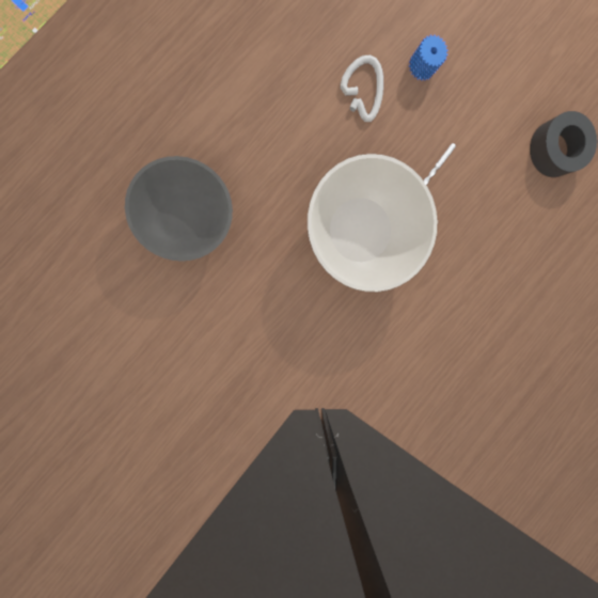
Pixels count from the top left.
side-to-side offset of the bowl at <178, 208> from fingertips
(A) right by 4.0 inches
(B) left by 4.0 inches
B

What lateral offset separates the bowl at <372, 222> from the gripper's fingertips?
(A) right by 3.0 inches
(B) left by 3.0 inches
A

How far to go forward till I'm level with the drill bit at <440, 162>?
(A) 9.2 inches
(B) 5.4 inches
(C) 15.8 inches
A

How far apart are the jaw tips and the gear at <428, 58>?
(A) 13.3 inches
(B) 34.1 inches
(C) 21.3 inches
A

